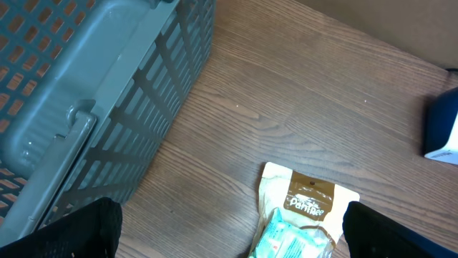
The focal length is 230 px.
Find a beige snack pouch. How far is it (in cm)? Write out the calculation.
Location: (309, 201)
Endpoints: (259, 209), (340, 236)
Apparent span = √((340 − 259)² + (236 − 209)²) = 85 px
Actual span ≈ 12.9 cm
Depth = focal length × actual span / apparent span = 230 × 12.9 / 85 = 34.9 cm
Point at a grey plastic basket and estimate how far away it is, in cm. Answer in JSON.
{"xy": [104, 57], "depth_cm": 42.7}
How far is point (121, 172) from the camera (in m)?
0.285
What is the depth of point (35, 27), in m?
0.355
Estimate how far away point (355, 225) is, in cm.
8.7
